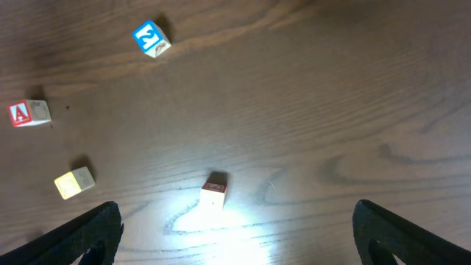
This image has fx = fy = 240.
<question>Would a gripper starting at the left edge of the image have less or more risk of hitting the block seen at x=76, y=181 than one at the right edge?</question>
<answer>more</answer>
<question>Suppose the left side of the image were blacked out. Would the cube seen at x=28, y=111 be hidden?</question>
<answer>yes</answer>
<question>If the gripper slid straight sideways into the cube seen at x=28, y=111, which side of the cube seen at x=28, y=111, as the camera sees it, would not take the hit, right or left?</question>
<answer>left</answer>
